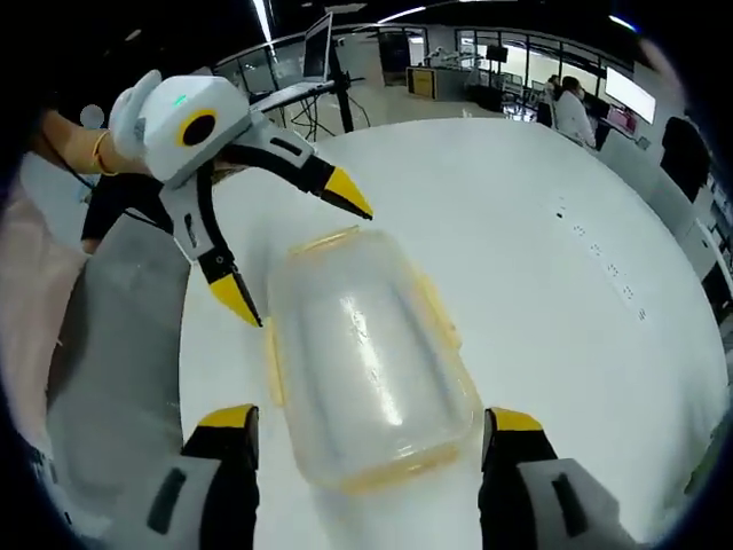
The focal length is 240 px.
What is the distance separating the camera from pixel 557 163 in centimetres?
39.6

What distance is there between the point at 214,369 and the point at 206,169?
20.1 cm

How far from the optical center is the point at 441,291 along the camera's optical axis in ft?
0.776

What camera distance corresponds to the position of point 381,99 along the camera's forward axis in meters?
3.483

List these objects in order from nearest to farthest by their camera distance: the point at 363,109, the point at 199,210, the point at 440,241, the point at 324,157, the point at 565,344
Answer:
the point at 199,210, the point at 565,344, the point at 440,241, the point at 324,157, the point at 363,109

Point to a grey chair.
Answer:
[120,344]

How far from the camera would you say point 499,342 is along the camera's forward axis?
7.81 inches

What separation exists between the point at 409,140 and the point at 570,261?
423mm

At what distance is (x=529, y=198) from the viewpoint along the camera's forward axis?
312 mm

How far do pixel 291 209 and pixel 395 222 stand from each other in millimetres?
172

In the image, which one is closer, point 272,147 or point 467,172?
point 272,147

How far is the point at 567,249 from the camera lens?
247 mm

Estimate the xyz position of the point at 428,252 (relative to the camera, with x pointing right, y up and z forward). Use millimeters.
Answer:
(69, 49, 267)

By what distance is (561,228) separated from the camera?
0.269 m

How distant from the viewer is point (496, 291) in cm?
22.8

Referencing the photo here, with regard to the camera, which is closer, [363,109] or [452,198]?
[452,198]

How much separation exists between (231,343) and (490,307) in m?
0.275

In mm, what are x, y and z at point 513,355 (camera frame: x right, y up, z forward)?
(133, -56, 189)
